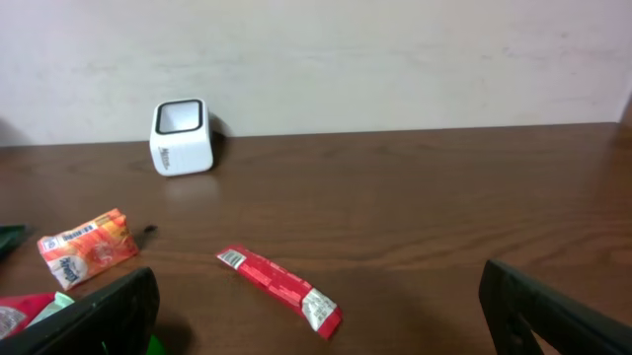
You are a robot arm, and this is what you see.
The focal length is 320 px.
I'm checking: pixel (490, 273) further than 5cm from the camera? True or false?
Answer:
True.
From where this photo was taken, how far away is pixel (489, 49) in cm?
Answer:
51.5cm.
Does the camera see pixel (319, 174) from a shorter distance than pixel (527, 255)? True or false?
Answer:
False.
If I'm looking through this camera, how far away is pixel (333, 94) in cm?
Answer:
56.3cm.
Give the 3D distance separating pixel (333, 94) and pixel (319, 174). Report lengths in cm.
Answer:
16.9cm.
